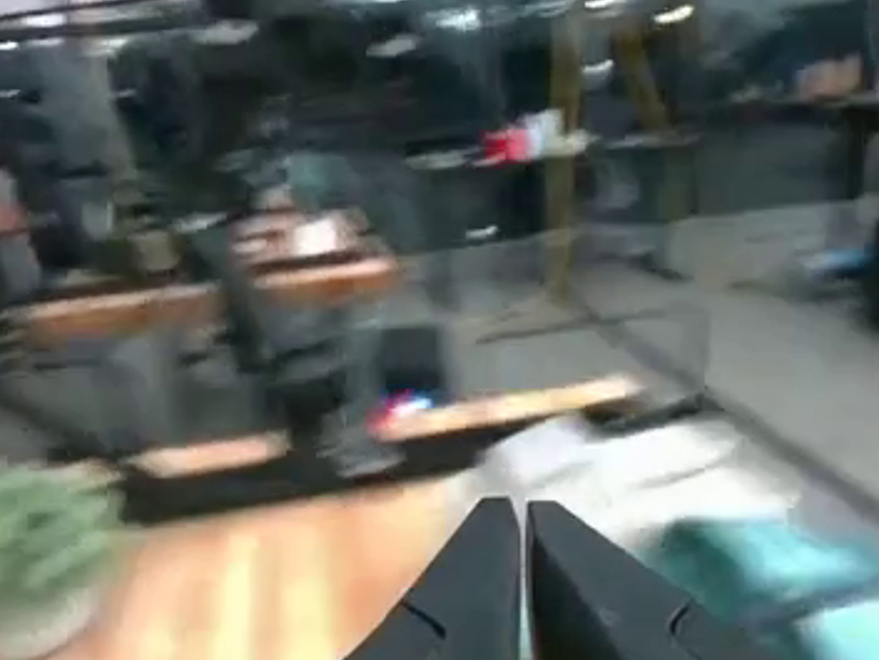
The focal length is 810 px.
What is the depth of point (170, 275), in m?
1.79
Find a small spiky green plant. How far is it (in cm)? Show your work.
Location: (21, 536)
Edge pixels: (11, 612), (20, 466)
Size in pixels = √((20 − 11)² + (612 − 466)²) = 146 px
Real size ≈ 10.6 cm
Depth = focal length × real size / size in pixels = 810 × 10.6 / 146 = 58.8 cm
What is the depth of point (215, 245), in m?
0.86
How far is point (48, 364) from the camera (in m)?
1.79
